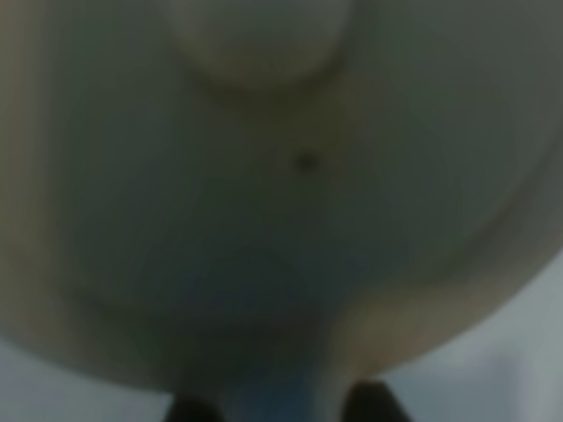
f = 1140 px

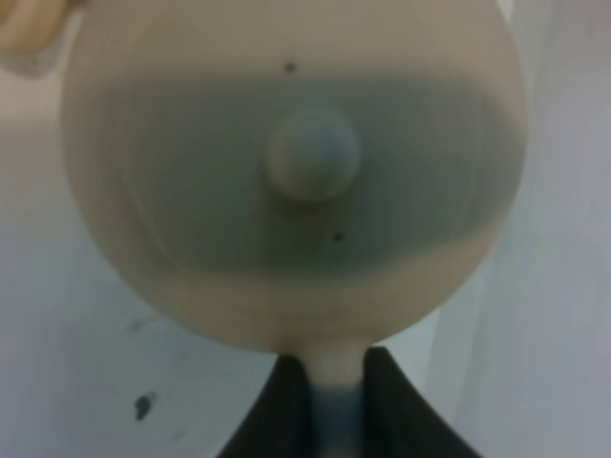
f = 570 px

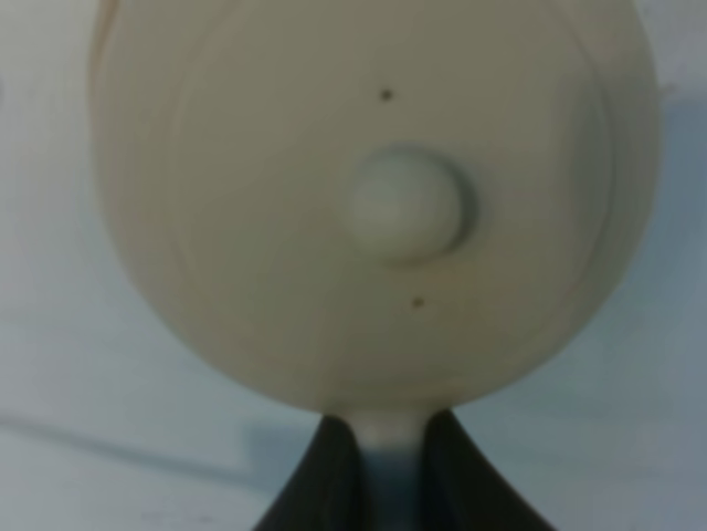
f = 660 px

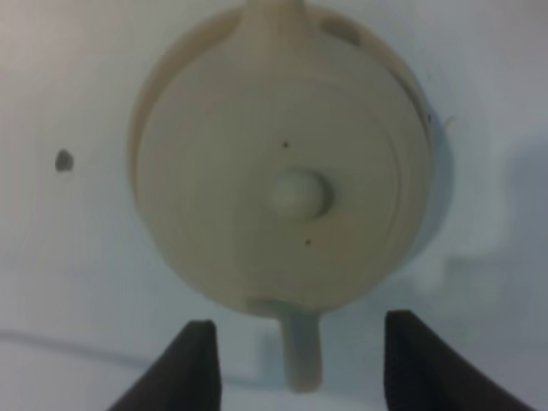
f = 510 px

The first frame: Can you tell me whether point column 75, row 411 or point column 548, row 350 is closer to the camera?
Point column 75, row 411.
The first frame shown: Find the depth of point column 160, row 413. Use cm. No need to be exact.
About 20 cm.
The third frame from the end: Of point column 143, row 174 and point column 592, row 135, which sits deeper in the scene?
Point column 592, row 135.
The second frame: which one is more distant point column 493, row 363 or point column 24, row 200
Point column 493, row 363.
